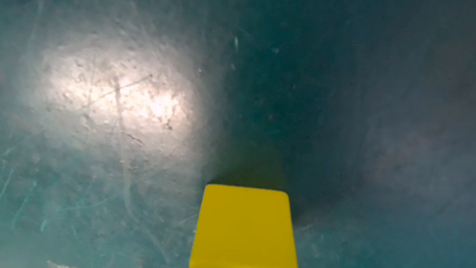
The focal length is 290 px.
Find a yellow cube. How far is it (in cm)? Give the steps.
Pixel: (242, 264)
Edges: (191, 253), (297, 265)
Size in the image = √((297 - 191)² + (265 - 253)²) = 107 px
Real size ≈ 2.9 cm
Distance = focal length × real size / size in the image = 290 × 2.9 / 107 = 7.9 cm
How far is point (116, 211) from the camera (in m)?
0.115
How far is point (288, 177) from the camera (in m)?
0.101
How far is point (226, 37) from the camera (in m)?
0.080
